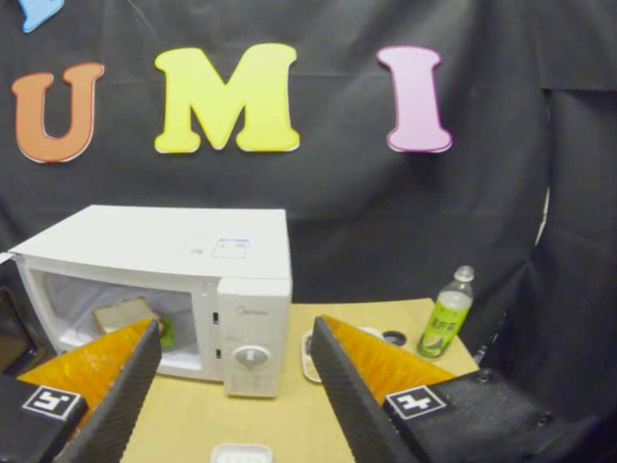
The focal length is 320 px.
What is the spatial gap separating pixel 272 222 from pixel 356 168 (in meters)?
0.32

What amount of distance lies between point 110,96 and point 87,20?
30.4cm

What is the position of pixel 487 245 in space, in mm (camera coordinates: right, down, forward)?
(557, 62, 850)

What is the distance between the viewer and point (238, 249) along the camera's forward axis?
0.41 metres

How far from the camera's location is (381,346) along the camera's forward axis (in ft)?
0.40

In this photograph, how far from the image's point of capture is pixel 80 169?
2.137 feet

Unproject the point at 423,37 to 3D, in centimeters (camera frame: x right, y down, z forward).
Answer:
(35.6, -55.7, 65.5)

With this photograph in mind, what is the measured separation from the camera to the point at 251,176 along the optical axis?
2.428 feet

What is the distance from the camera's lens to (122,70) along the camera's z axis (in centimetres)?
59.0

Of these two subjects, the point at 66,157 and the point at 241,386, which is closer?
the point at 241,386

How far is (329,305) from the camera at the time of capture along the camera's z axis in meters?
0.70

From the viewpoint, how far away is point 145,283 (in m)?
0.34

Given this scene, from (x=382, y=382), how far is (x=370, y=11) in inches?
35.21

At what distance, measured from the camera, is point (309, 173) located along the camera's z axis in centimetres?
75.0

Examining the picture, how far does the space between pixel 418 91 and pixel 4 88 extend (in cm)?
121.8

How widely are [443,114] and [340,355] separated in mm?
802

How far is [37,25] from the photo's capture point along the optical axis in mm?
468

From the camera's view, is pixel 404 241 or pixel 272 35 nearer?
pixel 272 35

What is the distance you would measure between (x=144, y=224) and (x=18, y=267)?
0.23 meters

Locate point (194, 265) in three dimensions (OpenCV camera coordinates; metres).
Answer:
(-0.133, 0.048, 0.354)
